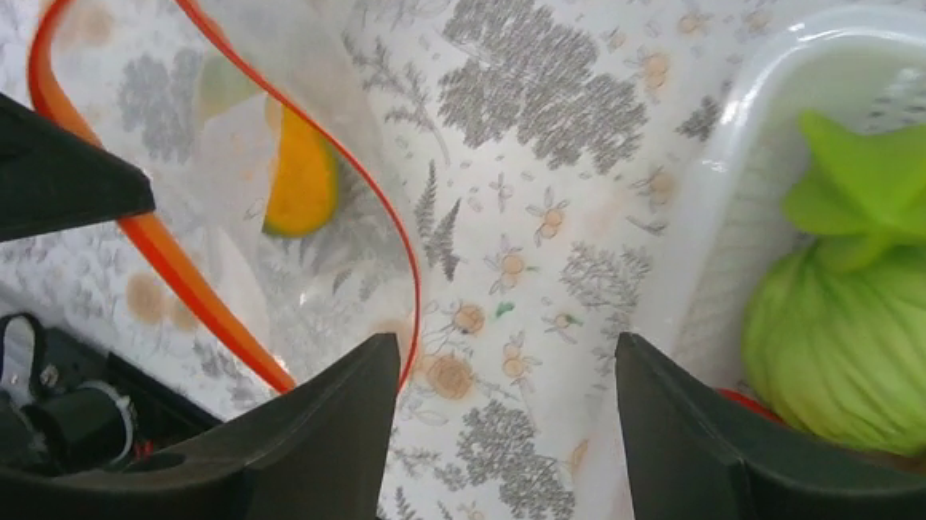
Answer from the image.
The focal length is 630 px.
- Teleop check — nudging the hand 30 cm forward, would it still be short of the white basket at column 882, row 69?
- No
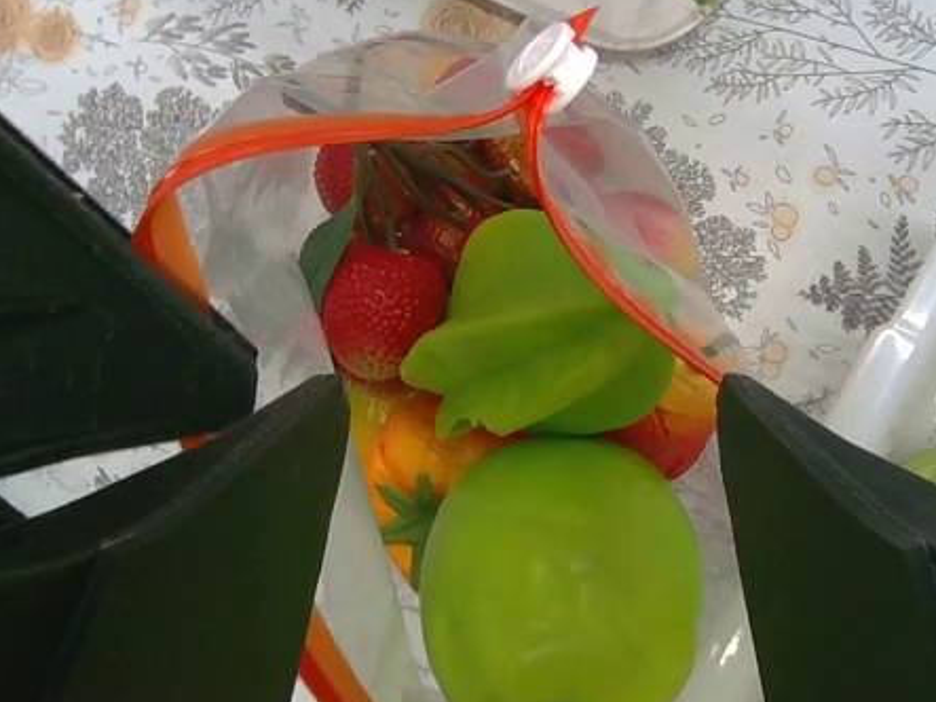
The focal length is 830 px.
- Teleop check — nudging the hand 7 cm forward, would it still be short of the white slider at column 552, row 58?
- No
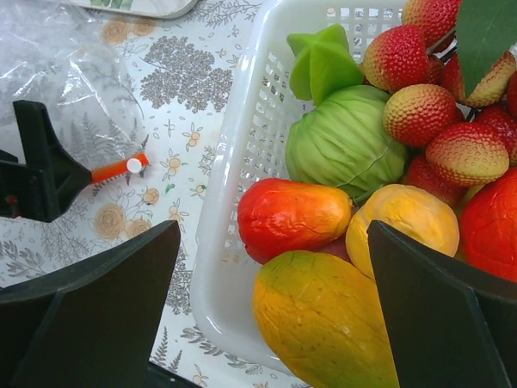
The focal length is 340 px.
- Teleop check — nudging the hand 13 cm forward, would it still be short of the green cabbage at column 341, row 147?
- No
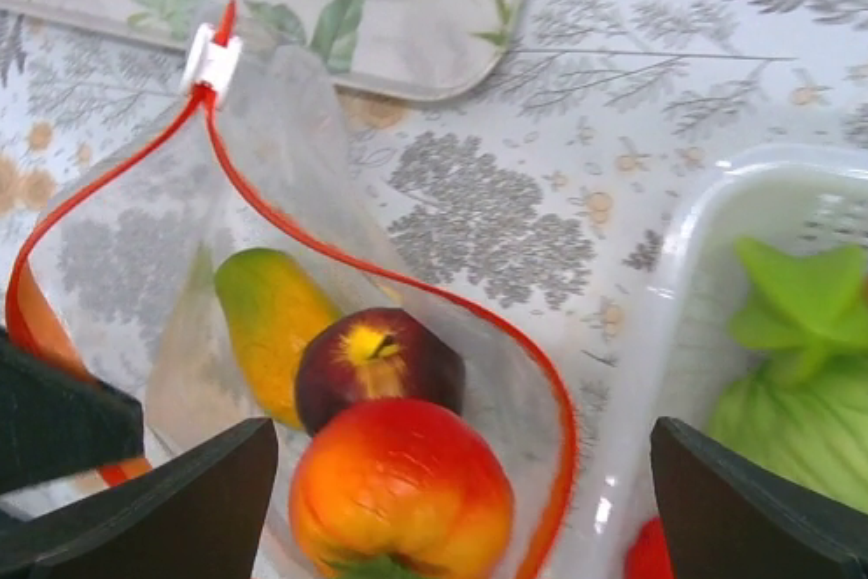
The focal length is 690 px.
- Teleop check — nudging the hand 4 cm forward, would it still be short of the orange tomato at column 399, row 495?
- No
